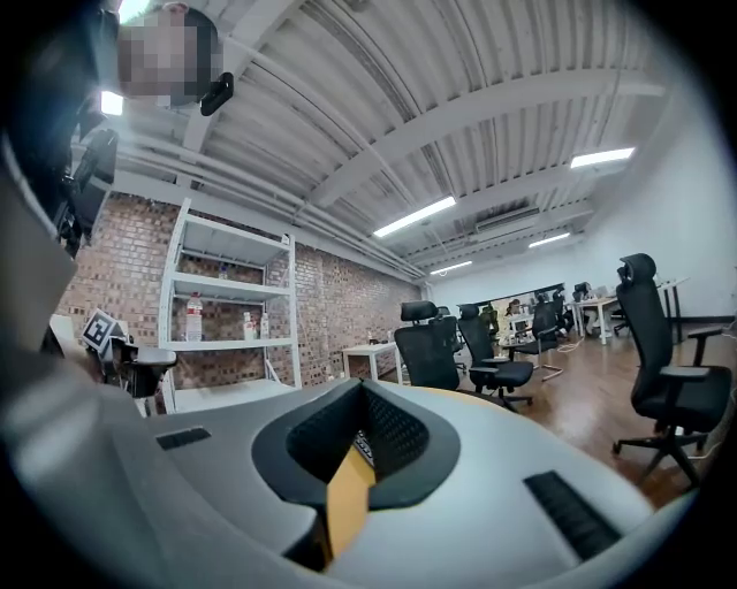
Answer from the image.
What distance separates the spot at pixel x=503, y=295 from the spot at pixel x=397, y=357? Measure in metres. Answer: Straight line: 3.227 metres.
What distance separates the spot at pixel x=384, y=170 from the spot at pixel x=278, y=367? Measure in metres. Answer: Straight line: 2.661 metres.
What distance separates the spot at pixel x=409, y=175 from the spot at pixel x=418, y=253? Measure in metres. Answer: Straight line: 2.525 metres.
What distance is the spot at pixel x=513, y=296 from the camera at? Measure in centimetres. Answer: 354.9 centimetres, roughly.
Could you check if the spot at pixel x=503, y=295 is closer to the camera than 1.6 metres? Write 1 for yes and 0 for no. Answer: 0
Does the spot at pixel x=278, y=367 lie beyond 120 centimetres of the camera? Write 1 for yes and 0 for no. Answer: 1
